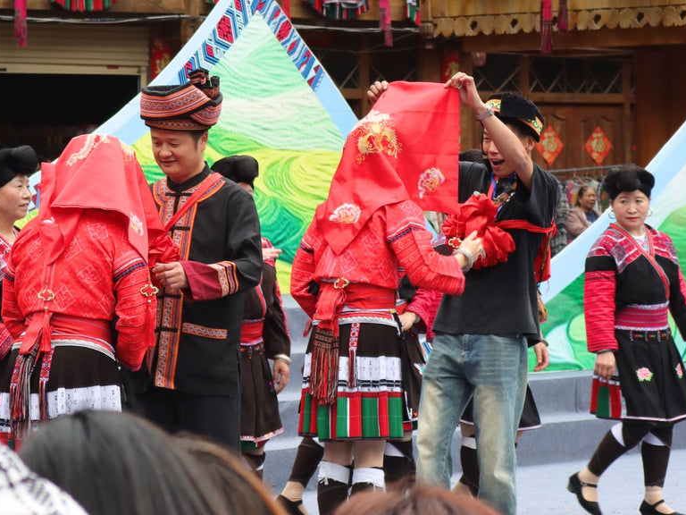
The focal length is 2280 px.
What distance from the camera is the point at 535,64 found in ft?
86.9

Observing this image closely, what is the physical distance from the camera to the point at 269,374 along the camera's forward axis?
1069cm

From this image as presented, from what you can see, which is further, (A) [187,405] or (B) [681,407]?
(B) [681,407]

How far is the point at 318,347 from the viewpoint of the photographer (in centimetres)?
931

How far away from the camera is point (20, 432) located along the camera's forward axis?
716cm

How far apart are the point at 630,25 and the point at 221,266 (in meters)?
15.7

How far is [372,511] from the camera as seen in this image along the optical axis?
2536 millimetres

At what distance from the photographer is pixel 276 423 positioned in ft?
34.7

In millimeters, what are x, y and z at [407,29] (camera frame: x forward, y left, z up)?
(23873, -678, 2391)

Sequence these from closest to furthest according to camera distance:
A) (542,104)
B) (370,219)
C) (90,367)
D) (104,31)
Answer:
(90,367), (370,219), (104,31), (542,104)

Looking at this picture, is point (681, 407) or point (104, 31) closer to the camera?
point (681, 407)

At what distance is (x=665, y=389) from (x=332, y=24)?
514 inches

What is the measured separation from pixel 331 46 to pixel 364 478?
15529 millimetres

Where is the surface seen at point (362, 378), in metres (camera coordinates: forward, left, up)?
(9.09, -0.08, -0.48)

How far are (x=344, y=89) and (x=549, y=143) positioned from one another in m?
3.27

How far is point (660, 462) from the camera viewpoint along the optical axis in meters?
10.7

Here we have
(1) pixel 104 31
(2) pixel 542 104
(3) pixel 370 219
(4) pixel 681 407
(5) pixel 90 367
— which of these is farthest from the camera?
(2) pixel 542 104

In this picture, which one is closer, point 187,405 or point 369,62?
point 187,405

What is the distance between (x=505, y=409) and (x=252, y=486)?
209 inches

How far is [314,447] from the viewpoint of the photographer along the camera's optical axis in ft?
34.8

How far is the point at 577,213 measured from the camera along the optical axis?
833 inches

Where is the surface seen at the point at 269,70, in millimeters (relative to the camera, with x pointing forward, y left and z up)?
(15635, 506, 1285)

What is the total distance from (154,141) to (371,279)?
1.59m
